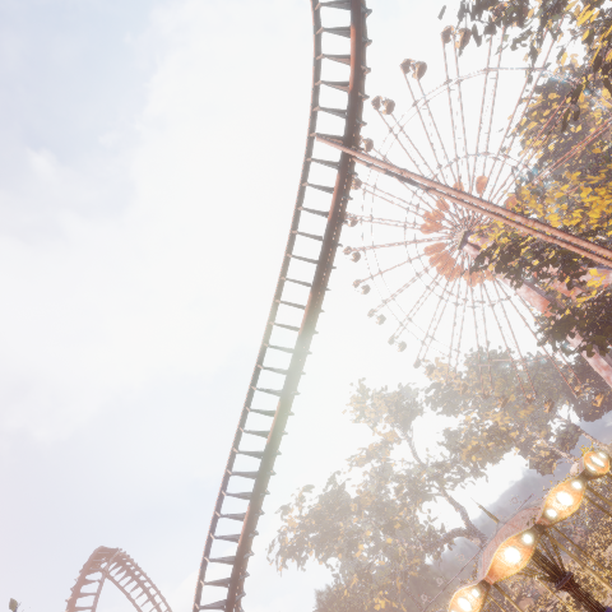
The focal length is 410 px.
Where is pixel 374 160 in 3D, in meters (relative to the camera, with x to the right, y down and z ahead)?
(2.08, -4.53, 13.64)

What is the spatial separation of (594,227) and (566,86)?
5317 cm

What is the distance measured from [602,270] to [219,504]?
39.3m

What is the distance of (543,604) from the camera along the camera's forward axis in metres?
34.5

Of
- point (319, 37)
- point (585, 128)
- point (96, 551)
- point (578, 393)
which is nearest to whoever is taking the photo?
point (319, 37)

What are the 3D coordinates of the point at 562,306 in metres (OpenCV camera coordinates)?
(27.61, 0.42, 46.77)

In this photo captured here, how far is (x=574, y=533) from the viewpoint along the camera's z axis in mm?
49391

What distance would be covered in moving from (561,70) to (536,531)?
73965mm

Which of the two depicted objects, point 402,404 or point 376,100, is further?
point 402,404

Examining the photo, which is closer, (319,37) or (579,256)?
(319,37)

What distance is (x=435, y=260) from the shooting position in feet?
181

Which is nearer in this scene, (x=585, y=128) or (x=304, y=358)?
(x=304, y=358)

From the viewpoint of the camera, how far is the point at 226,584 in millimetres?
15401

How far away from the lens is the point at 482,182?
49.8 metres

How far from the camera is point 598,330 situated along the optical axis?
27.0m

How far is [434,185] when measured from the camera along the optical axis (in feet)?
40.3

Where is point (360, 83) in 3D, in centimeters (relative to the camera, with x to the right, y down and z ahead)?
(196, -833, 1660)

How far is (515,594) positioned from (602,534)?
1717 centimetres

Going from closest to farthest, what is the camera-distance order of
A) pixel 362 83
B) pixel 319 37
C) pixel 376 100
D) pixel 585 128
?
pixel 319 37 → pixel 362 83 → pixel 376 100 → pixel 585 128

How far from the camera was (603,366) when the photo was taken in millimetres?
40396

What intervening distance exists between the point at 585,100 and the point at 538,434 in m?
54.3

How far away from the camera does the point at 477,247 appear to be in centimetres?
4935

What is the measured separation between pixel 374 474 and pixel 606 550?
126 ft
